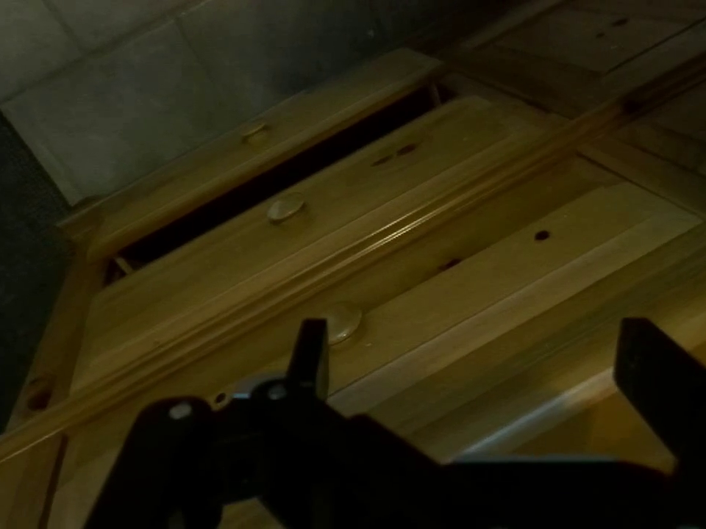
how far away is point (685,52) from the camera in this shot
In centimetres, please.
52 centimetres.
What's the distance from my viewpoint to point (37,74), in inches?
About 35 inches.
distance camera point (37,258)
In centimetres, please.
It's about 100 centimetres away.
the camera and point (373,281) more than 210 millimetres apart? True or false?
True
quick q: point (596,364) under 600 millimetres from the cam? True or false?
True
